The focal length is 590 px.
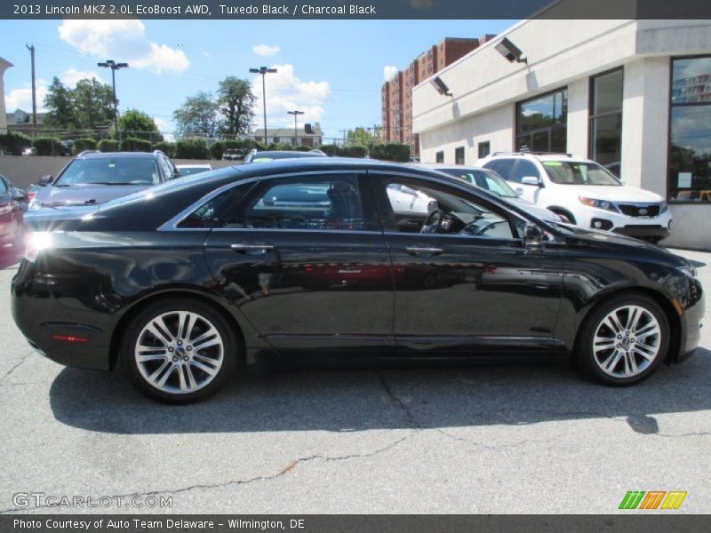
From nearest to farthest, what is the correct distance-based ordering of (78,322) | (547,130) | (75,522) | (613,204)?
(75,522) < (78,322) < (613,204) < (547,130)

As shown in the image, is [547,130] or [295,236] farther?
[547,130]

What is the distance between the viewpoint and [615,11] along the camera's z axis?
503 inches

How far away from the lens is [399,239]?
404 cm

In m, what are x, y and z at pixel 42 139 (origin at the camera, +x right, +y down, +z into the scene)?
(-17.36, -7.02, 32.44)

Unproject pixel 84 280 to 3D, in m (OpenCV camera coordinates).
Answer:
(-1.73, 0.09, 3.75)

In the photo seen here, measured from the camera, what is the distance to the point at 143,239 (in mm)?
3848

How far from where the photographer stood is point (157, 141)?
4003 centimetres

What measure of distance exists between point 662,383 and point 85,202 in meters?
7.18

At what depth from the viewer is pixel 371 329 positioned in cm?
400

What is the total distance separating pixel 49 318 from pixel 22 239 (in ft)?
28.0

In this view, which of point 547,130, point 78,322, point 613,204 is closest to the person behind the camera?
point 78,322

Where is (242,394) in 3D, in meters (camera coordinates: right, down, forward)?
(-0.81, 0.91, 4.16)

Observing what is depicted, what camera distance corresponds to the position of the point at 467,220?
179 inches

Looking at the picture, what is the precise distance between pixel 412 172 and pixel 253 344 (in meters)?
1.66

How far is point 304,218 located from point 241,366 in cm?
115

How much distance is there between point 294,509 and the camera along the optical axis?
2812 mm

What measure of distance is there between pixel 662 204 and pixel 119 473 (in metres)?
9.98

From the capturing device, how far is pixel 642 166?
491 inches

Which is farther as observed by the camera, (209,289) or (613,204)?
(613,204)

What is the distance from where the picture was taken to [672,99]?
1234 cm

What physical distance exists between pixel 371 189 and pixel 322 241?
20.9 inches

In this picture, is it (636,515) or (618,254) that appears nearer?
(636,515)
